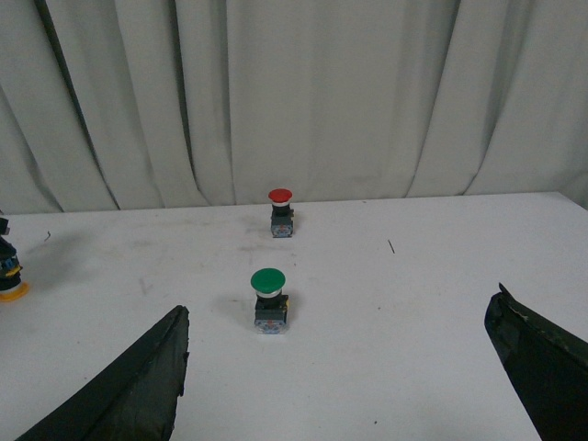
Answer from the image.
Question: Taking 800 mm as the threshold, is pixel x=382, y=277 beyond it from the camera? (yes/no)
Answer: no

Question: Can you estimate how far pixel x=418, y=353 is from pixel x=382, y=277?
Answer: About 132 mm, straight-line.

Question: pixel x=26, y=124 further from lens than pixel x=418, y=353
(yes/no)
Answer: yes

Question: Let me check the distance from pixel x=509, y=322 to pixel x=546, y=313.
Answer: Approximately 448 mm.

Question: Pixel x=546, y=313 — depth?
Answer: Approximately 448 mm.

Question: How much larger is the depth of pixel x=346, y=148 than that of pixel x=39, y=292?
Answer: Roughly 131 mm farther from the camera.

